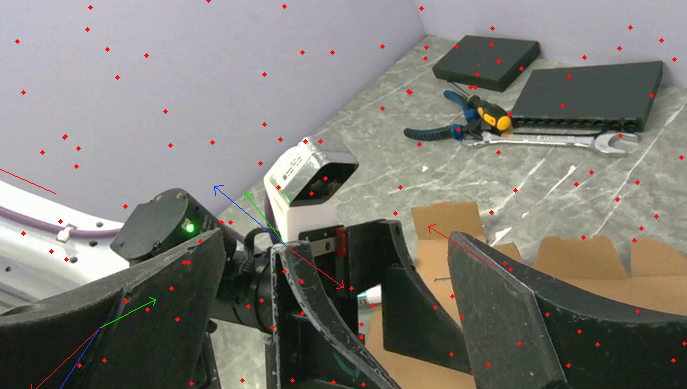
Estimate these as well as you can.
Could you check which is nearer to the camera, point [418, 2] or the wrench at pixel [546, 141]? the wrench at pixel [546, 141]
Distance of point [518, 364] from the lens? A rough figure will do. around 87 millimeters
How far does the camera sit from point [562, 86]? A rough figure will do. around 527 millimeters
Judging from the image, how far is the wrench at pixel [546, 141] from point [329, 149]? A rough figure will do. around 392 millimeters
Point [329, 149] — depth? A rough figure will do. around 240 millimeters
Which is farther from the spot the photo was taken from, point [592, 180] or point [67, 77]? point [67, 77]
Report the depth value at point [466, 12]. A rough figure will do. around 722 millimeters
